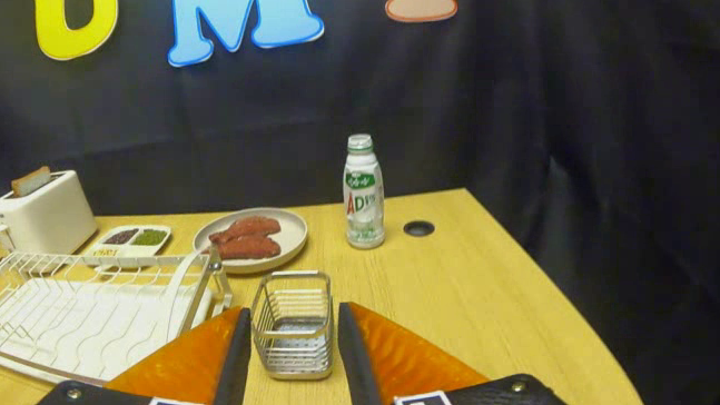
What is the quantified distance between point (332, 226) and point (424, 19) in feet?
1.669

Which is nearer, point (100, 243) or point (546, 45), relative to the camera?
point (100, 243)

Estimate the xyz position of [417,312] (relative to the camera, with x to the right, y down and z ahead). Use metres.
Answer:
(0.075, 0.154, 0.428)

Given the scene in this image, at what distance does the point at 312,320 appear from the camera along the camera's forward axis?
388mm

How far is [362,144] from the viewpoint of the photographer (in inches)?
20.63

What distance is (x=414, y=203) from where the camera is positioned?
771mm

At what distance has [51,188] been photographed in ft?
1.648

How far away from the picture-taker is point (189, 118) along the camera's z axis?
26.70 inches

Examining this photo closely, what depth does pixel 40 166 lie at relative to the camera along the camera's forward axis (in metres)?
0.660

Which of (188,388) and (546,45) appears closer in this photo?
(188,388)

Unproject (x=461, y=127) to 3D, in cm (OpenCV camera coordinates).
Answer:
(22.5, -18.0, 76.1)

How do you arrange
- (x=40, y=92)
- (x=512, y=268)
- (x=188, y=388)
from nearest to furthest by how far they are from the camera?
(x=188, y=388) < (x=512, y=268) < (x=40, y=92)

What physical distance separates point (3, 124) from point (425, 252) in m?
1.074

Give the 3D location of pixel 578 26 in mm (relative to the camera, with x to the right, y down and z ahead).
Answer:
(489, -396, 583)

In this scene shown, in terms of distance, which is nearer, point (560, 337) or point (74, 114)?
point (560, 337)

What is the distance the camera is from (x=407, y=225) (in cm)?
66.4

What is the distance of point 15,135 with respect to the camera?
0.612 m

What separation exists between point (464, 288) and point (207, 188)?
575 millimetres

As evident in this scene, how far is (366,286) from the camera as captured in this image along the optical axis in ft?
1.616

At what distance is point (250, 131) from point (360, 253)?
360 mm

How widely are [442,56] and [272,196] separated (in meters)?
0.498

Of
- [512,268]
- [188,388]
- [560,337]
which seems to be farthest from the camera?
[512,268]

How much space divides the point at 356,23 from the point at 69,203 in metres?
0.712
